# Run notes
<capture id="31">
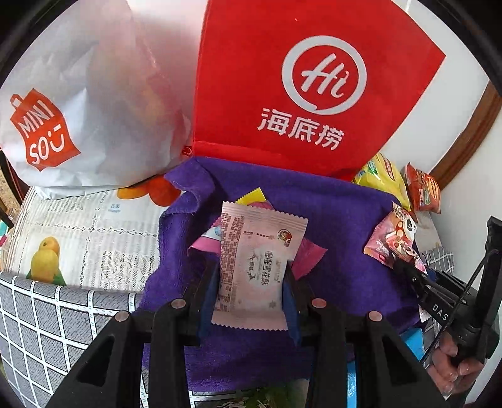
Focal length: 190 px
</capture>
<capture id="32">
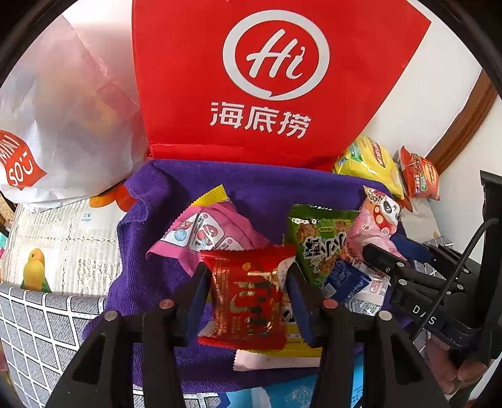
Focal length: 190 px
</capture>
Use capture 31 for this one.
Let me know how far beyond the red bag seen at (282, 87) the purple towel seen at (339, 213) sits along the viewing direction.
about 9.9 centimetres
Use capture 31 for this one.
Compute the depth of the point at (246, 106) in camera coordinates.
about 16.0 centimetres
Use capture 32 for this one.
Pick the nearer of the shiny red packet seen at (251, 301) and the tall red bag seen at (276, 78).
the shiny red packet
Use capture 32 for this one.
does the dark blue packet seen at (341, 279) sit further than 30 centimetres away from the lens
no
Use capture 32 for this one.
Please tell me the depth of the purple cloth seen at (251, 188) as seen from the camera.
about 21.8 centimetres
